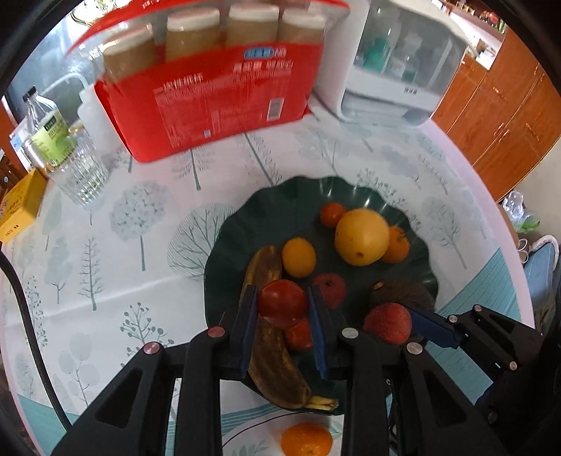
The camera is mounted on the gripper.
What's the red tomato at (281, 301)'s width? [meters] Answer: 0.027m
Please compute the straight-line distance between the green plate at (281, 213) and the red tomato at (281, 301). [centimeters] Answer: 12.7cm
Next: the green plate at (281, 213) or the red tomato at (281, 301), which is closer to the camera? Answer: the red tomato
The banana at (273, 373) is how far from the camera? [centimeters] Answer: 13.3cm
